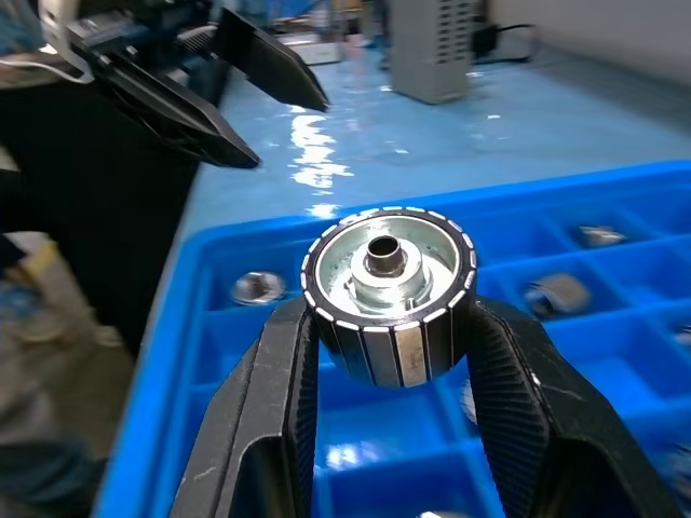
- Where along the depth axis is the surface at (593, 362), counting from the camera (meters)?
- approximately 0.216 meters
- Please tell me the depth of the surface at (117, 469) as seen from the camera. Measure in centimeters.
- approximately 14.3 centimeters
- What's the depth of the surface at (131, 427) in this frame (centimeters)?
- approximately 15.6 centimeters
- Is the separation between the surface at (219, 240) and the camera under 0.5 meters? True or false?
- true
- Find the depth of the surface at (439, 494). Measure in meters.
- approximately 0.164 meters
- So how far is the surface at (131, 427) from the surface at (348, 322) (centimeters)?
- approximately 12.0 centimeters
